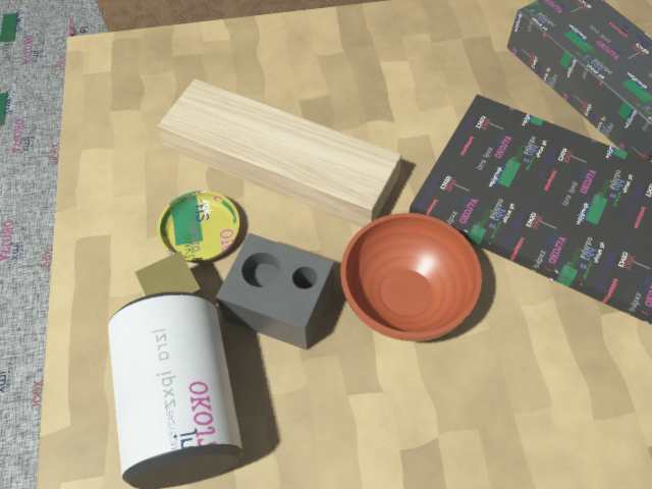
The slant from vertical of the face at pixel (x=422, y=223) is 11°.
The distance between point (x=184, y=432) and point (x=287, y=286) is 13 cm.
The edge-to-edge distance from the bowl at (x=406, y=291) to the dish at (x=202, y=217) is 9 cm.
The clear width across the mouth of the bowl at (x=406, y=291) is 9 cm.
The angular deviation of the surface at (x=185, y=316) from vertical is 58°.
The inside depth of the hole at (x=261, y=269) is 2 cm.
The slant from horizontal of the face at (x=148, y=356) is 10°.
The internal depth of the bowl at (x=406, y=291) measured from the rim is 3 cm.
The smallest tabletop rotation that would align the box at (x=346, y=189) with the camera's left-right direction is 26°.
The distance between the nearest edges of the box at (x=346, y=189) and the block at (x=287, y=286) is 6 cm.
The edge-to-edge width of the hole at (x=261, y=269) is 3 cm.
